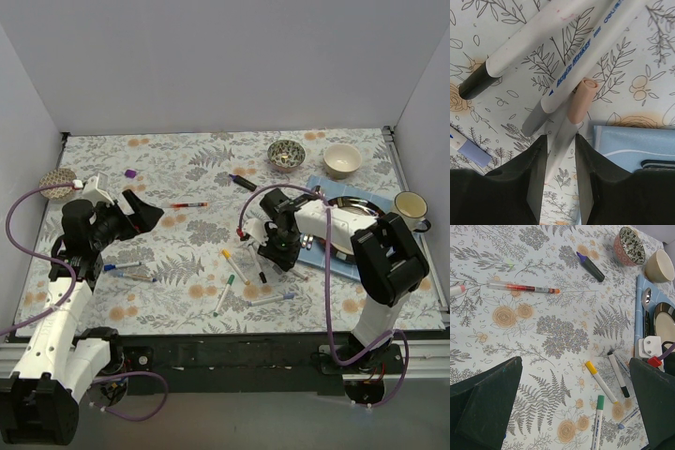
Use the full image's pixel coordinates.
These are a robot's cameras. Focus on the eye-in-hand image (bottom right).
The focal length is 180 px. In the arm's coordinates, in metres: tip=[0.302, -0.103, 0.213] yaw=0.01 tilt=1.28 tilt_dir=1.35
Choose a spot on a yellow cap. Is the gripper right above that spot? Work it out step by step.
Yellow cap: at (591, 366)
Where the gripper would land: (503, 380)
Error right in the picture ≈ 0.179 m
Error up in the picture ≈ 0.041 m
Picture right, in the arm's axes = (cos(yaw), sin(yaw)) = (cos(0.01), sin(0.01)) = (1.000, 0.010)
Picture up, in the arm's axes = (-sin(yaw), cos(yaw)) = (-0.010, 1.000)
Move = error right × picture right + error up × picture up = 0.179 × (1.000, 0.010) + 0.041 × (-0.010, 1.000) = (0.179, 0.043) m
New position = tip + move = (0.302, -0.103) + (0.179, 0.043) = (0.481, -0.060) m
Distance to move = √(0.179² + 0.043²) = 0.184 m
Lined up (within 0.02 m)? 0.184 ≥ 0.02, so no
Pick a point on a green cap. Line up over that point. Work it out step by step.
Green cap: at (600, 401)
Where the gripper would land: (503, 380)
Error right in the picture ≈ 0.208 m
Error up in the picture ≈ -0.031 m
Picture right, in the arm's axes = (cos(yaw), sin(yaw)) = (cos(0.01), sin(0.01)) = (1.000, 0.010)
Picture up, in the arm's axes = (-sin(yaw), cos(yaw)) = (-0.010, 1.000)
Move = error right × picture right + error up × picture up = 0.208 × (1.000, 0.010) + (-0.031) × (-0.010, 1.000) = (0.208, -0.029) m
New position = tip + move = (0.302, -0.103) + (0.208, -0.029) = (0.510, -0.132) m
Distance to move = √(0.208² + (-0.029)²) = 0.210 m
Lined up already (within 0.02 m)? 0.210 ≥ 0.02, so no
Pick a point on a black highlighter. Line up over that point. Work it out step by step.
Black highlighter: at (590, 266)
Where the gripper would land: (503, 380)
Error right in the picture ≈ 0.168 m
Error up in the picture ≈ 0.292 m
Picture right, in the arm's axes = (cos(yaw), sin(yaw)) = (cos(0.01), sin(0.01)) = (1.000, 0.010)
Picture up, in the arm's axes = (-sin(yaw), cos(yaw)) = (-0.010, 1.000)
Move = error right × picture right + error up × picture up = 0.168 × (1.000, 0.010) + 0.292 × (-0.010, 1.000) = (0.165, 0.294) m
New position = tip + move = (0.302, -0.103) + (0.165, 0.294) = (0.467, 0.191) m
Distance to move = √(0.165² + 0.294²) = 0.337 m
Lined up already (within 0.02 m)? 0.337 ≥ 0.02, so no
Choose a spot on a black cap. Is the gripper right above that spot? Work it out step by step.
Black cap: at (625, 391)
Where the gripper would land: (503, 380)
Error right in the picture ≈ 0.288 m
Error up in the picture ≈ -0.008 m
Picture right, in the arm's axes = (cos(yaw), sin(yaw)) = (cos(0.01), sin(0.01)) = (1.000, 0.010)
Picture up, in the arm's axes = (-sin(yaw), cos(yaw)) = (-0.010, 1.000)
Move = error right × picture right + error up × picture up = 0.288 × (1.000, 0.010) + (-0.008) × (-0.010, 1.000) = (0.288, -0.005) m
New position = tip + move = (0.302, -0.103) + (0.288, -0.005) = (0.590, -0.108) m
Distance to move = √(0.288² + (-0.005)²) = 0.288 m
Lined up (within 0.02 m)? 0.288 ≥ 0.02, so no
